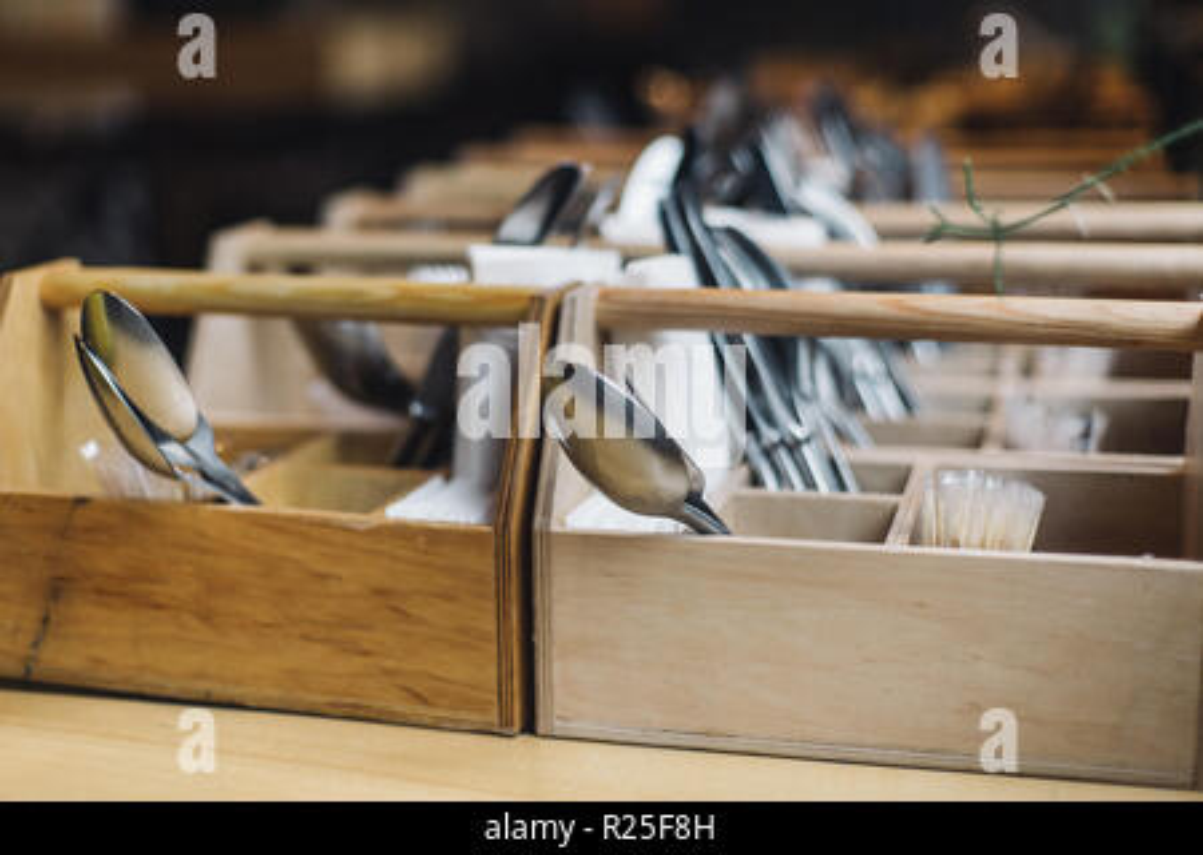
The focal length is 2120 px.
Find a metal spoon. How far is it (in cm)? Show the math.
Location: (447, 348)
Edges: (402, 466), (562, 164)
Size in pixels = √((562 − 402)² + (466 − 164)²) = 342 px
True size ≈ 14.0 cm
Distance from the camera = focal length × true size ÷ size in pixels = 2120 × 14.0 ÷ 342 = 86.8 cm
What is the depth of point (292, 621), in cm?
75.8
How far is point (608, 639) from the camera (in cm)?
73.6
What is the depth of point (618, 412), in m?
0.70
